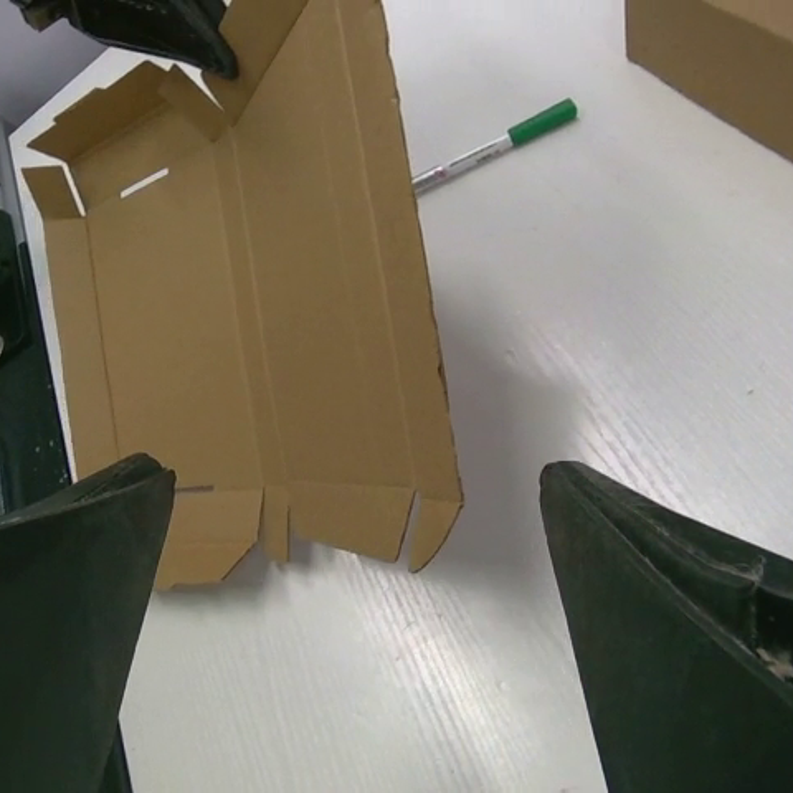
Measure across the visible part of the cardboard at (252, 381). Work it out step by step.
True span ≈ 25.3 cm
Edges: (204, 93), (283, 559)
Span in pixels = √((283 − 204)² + (559 − 93)²) = 473 px
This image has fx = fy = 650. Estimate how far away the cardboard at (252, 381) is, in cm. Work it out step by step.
Depth = focal length × true span / span in pixels = 650 × 25.3 / 473 = 34.8 cm
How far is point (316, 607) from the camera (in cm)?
34.7
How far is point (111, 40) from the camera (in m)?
0.31
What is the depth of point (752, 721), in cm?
7.2
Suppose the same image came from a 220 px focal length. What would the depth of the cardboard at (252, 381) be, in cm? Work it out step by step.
Depth = focal length × true span / span in pixels = 220 × 25.3 / 473 = 11.8 cm
